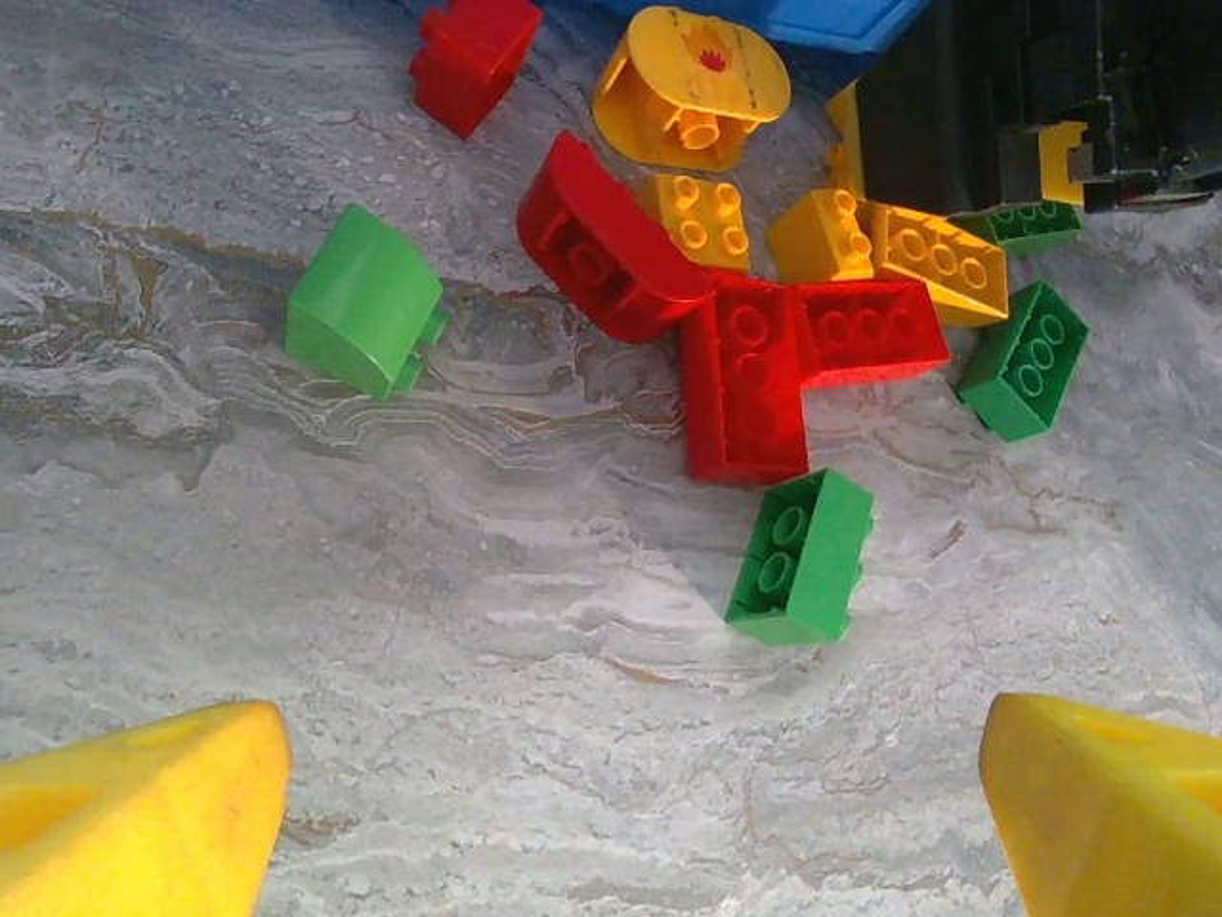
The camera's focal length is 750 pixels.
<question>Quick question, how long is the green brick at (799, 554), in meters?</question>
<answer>0.054 m</answer>
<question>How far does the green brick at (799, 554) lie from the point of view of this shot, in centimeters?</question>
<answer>22.1 cm</answer>
